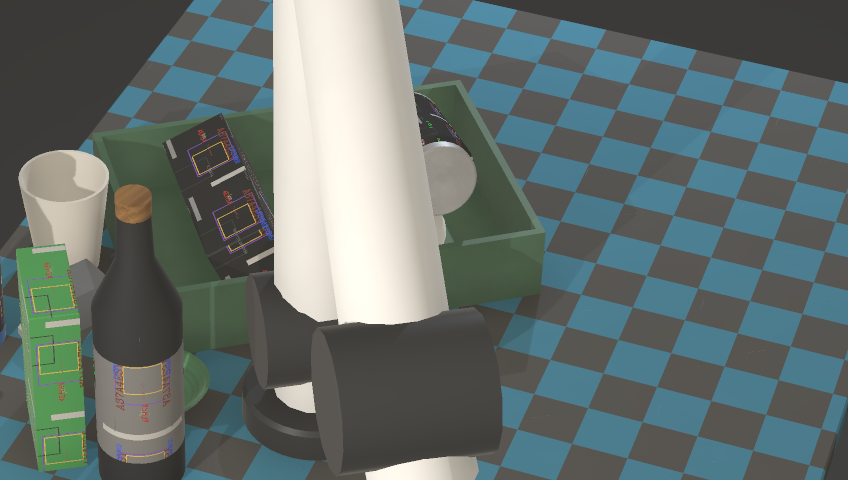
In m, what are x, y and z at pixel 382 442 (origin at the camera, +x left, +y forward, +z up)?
(0.028, 1.734, -0.135)

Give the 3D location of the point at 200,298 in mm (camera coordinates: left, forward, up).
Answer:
(204, 2372, -53)

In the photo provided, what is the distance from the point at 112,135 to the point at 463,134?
0.358 m

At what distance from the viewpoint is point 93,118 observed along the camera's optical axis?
3820 mm

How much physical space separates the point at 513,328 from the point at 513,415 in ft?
0.403

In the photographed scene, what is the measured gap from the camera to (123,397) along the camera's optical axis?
2.185 meters

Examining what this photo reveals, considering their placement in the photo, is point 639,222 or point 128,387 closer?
point 128,387

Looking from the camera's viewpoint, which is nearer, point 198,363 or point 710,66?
point 198,363

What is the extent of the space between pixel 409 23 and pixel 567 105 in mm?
223

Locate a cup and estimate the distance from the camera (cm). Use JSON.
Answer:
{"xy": [66, 201], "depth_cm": 250.2}

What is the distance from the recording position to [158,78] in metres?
2.755

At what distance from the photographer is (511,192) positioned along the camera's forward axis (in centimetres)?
251.2

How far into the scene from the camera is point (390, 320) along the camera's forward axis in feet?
5.785

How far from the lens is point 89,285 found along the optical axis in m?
2.413

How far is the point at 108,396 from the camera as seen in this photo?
2194 mm

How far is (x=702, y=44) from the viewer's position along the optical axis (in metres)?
4.043

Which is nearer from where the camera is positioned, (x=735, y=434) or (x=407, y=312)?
(x=407, y=312)

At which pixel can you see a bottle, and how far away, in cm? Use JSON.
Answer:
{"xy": [138, 354], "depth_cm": 215.5}

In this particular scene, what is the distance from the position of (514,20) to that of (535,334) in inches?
21.11
